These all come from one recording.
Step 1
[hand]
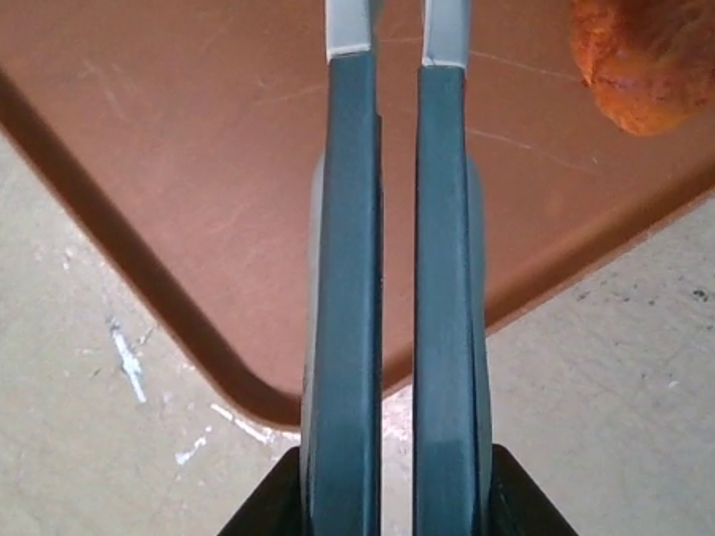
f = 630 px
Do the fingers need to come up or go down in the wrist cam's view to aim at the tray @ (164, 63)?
up
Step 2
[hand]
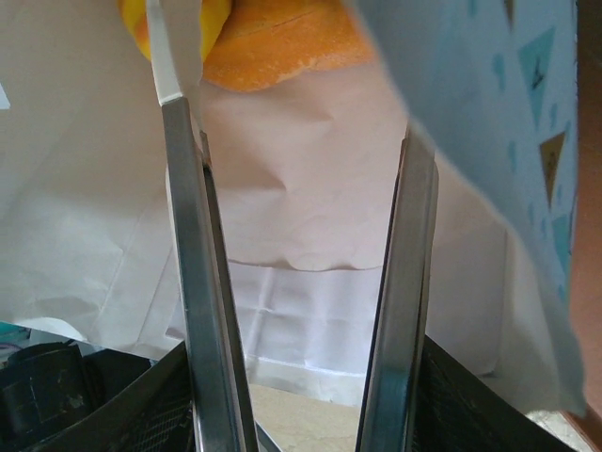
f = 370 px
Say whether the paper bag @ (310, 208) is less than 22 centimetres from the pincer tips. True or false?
True.
